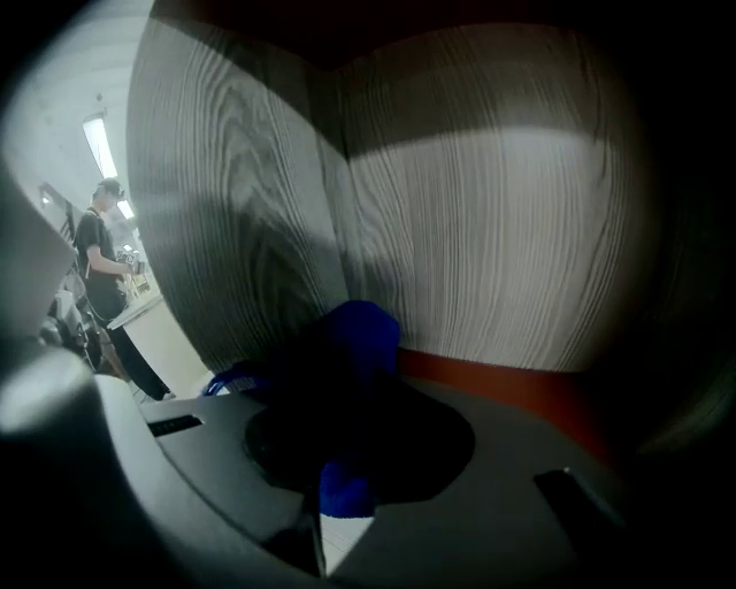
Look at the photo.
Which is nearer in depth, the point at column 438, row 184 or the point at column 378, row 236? point at column 438, row 184
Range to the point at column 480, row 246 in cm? 10.5
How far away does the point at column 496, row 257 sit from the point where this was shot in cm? 10.2
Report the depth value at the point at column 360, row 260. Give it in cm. 15.0
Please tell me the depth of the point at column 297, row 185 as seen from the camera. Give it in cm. 8.8
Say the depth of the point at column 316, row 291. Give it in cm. 10.9
